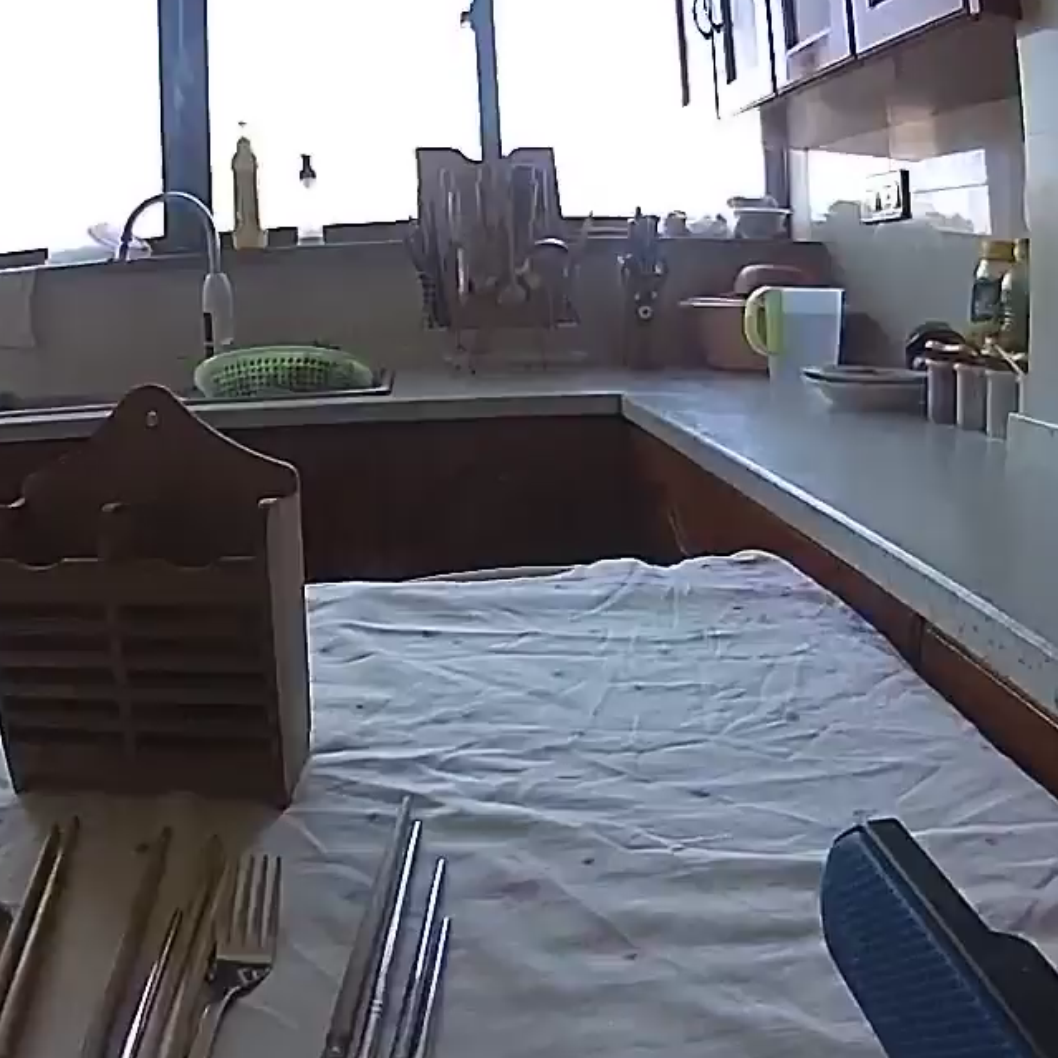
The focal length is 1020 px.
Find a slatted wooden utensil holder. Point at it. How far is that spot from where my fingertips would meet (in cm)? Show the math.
Where the fingertips would meet: at (398, 806), depth ≈ 12.9 cm
Slatted wooden utensil holder: at (143, 575), depth ≈ 43.2 cm
Forward = object depth - fingertip depth = 43.2 - 12.9 = 30.3 cm
Right of the fingertips ≈ -10.8 cm
Down from the fingertips ≈ -1.5 cm
Total distance = √(forward² + right² + down²) = √(30.3² + (-10.8)² + (-1.5)²) = 32.2 cm
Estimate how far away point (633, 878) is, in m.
0.374
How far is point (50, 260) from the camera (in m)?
1.990
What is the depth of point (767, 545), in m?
0.871
